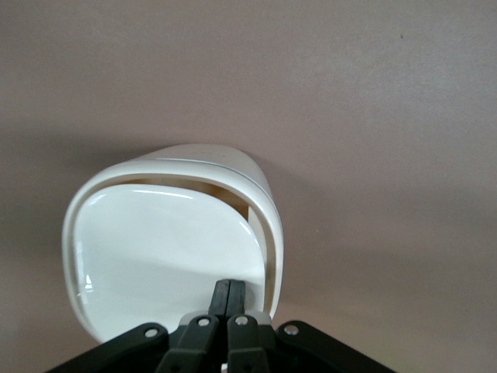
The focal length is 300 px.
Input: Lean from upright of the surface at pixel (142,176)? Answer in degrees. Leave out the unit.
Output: 70
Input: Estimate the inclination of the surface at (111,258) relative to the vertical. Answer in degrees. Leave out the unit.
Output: 86
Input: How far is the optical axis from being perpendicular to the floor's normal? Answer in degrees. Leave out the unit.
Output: 75
